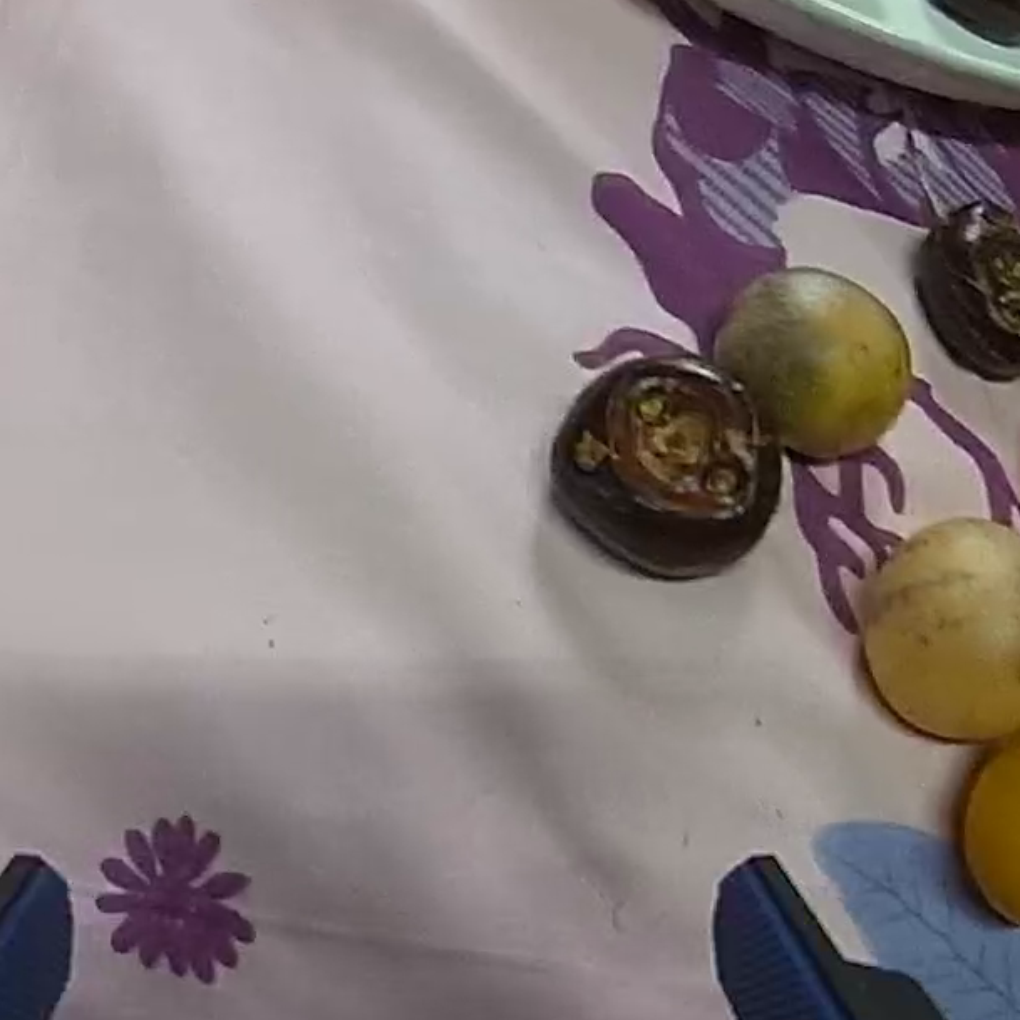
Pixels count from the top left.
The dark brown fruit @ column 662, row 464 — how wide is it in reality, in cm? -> ~4.2 centimeters
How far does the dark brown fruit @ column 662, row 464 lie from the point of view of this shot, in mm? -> ~178 millimeters
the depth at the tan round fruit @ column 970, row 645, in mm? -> ~158 millimeters
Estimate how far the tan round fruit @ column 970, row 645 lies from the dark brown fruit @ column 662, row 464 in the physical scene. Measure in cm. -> ~6.4 centimeters
